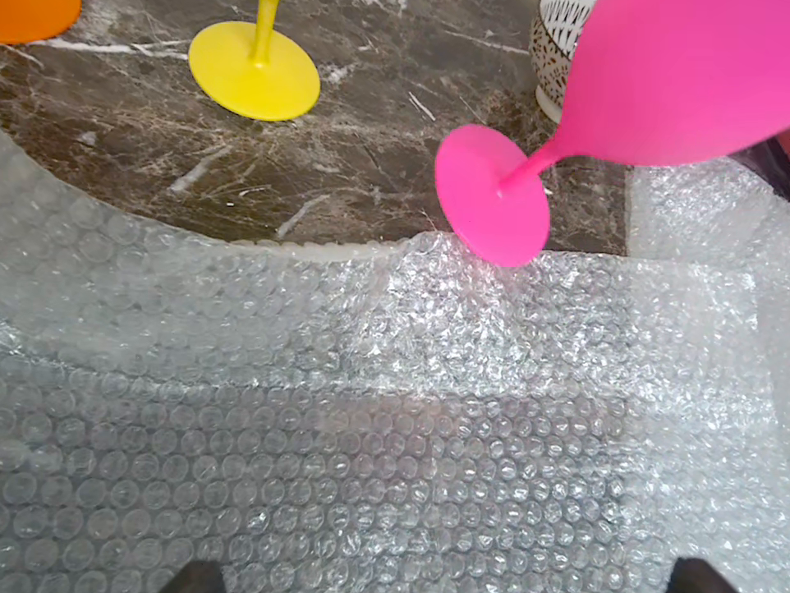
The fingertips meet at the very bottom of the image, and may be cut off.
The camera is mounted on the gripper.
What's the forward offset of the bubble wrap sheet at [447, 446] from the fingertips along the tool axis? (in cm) In the pointing direction, the distance still to close between the jaws and the bubble wrap sheet at [447, 446] is 13.9 centimeters.
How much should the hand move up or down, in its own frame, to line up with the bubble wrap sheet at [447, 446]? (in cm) For the arm to point straight at the bubble wrap sheet at [447, 446], its up/down shift in the tool frame is 9.8 centimeters down.
